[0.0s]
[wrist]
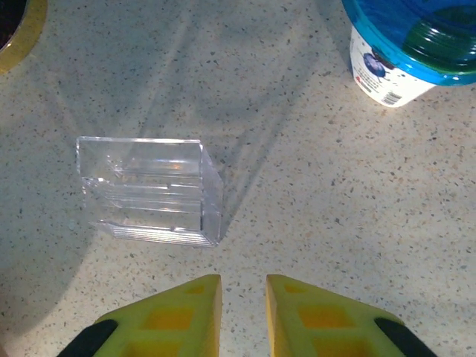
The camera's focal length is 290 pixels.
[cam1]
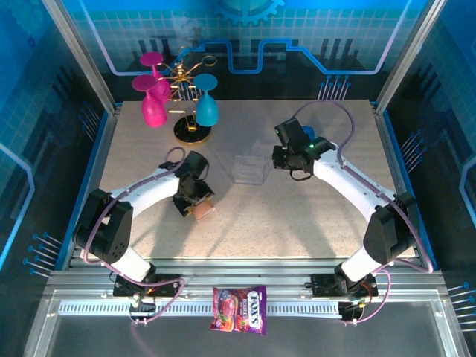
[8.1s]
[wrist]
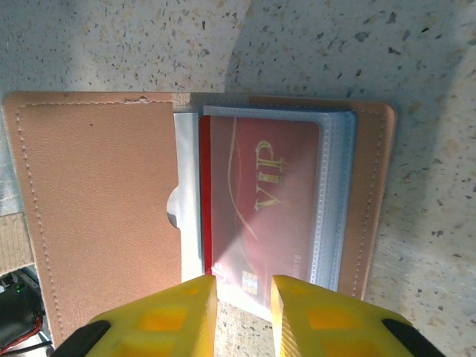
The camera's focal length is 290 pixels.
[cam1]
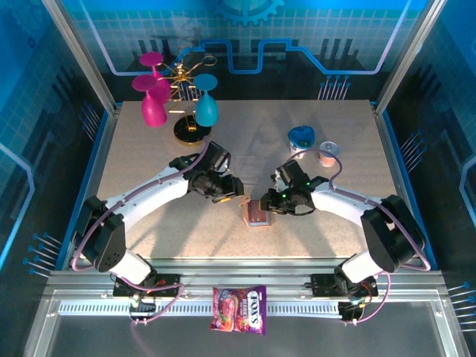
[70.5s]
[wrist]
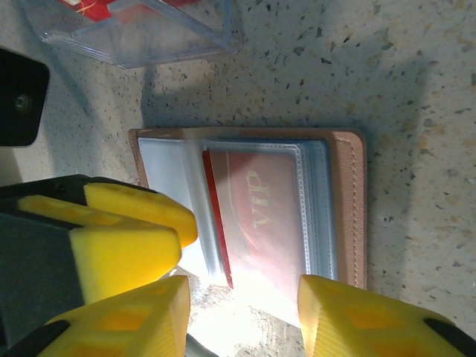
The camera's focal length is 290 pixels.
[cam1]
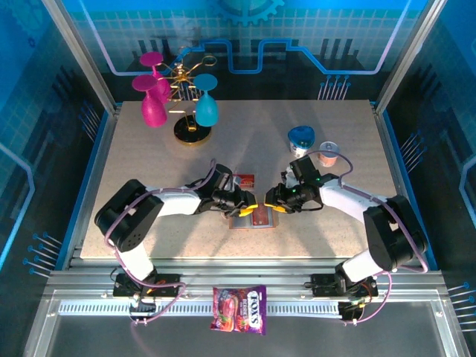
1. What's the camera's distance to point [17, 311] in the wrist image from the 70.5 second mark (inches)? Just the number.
4.0
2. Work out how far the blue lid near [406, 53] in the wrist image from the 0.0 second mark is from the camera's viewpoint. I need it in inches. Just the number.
5.9
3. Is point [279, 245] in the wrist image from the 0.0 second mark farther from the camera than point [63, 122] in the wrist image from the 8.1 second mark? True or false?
True
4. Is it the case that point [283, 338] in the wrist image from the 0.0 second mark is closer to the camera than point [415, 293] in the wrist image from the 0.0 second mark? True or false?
True
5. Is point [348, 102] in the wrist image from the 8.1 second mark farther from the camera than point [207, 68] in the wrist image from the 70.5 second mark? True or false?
False
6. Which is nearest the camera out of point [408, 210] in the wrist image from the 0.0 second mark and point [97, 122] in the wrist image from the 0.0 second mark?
point [408, 210] in the wrist image from the 0.0 second mark
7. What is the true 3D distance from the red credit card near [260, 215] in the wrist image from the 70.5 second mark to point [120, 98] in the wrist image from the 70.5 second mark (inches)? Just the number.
5.6
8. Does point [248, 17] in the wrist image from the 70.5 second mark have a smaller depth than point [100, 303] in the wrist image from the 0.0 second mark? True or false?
True
